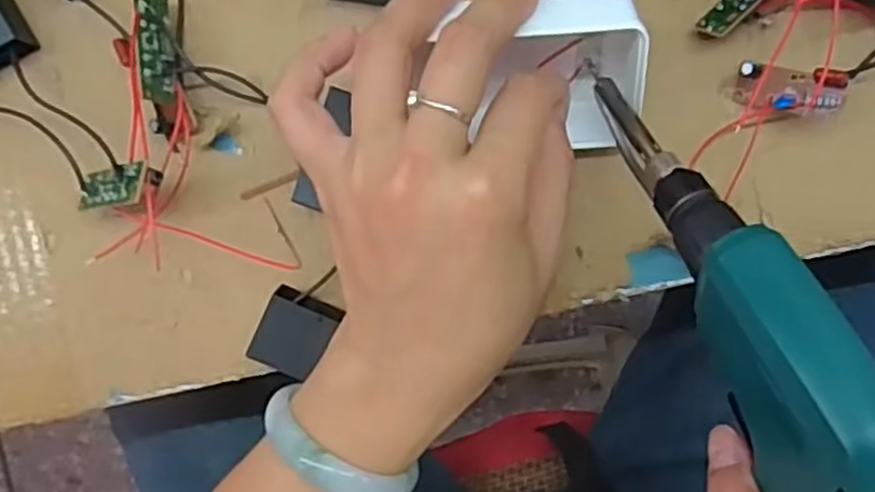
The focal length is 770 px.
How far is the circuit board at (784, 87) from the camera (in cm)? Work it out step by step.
Edges: (734, 82), (845, 96)
Physical size ~ 4.4 cm
Size in the image = sqrt((845 - 734)**2 + (96 - 82)**2) = 112 px
Distance = focal length * physical size / size in the image = 770 * 4.4 / 112 = 30.3 cm
